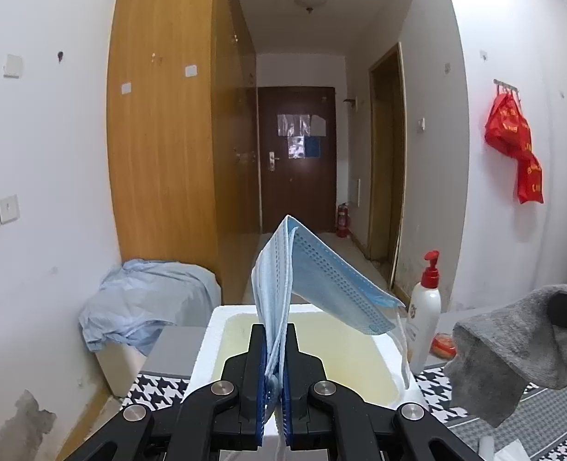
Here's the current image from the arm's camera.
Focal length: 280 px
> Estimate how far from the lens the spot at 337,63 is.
About 134.2 inches.
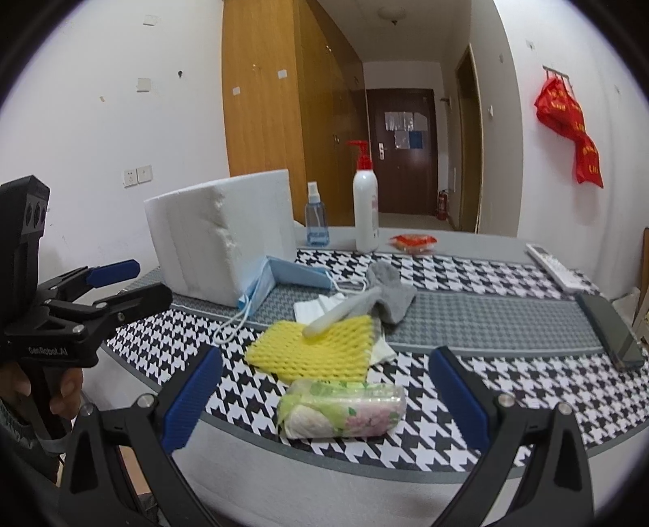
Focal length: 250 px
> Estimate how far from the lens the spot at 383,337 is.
About 9.3 inches.
